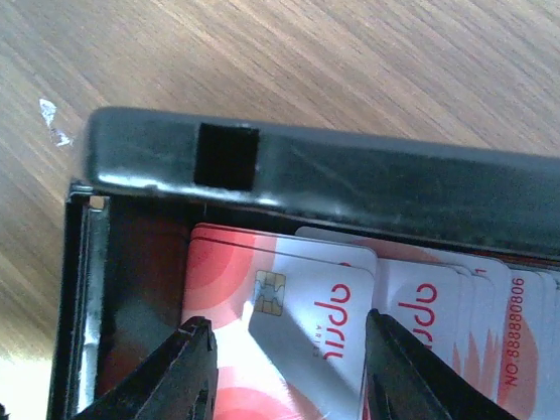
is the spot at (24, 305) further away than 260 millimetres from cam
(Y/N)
N

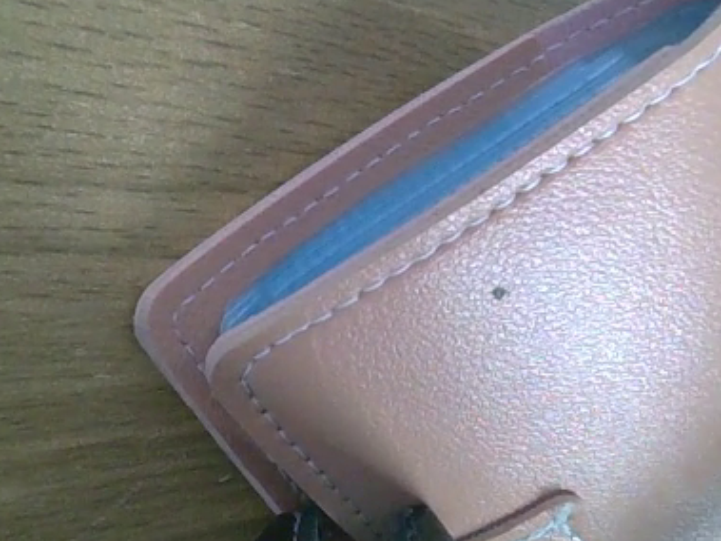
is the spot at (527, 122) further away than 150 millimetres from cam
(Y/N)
N

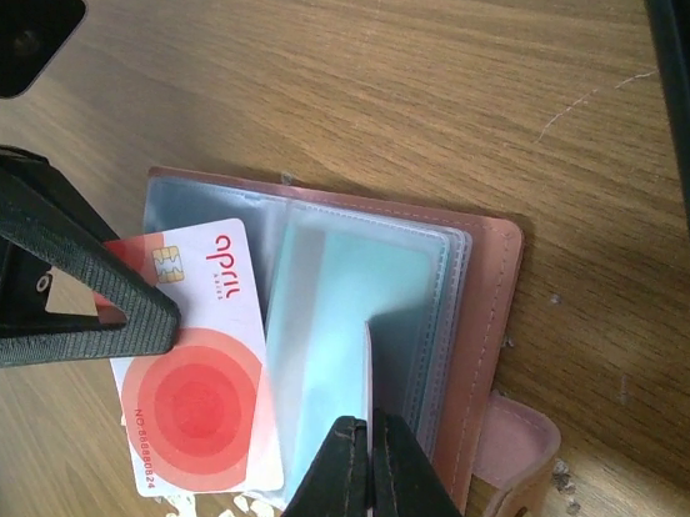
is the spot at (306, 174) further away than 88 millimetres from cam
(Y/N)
Y

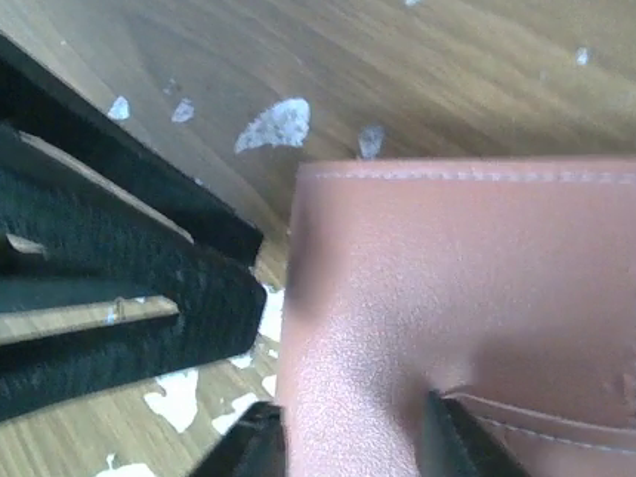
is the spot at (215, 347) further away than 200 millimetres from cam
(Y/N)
N

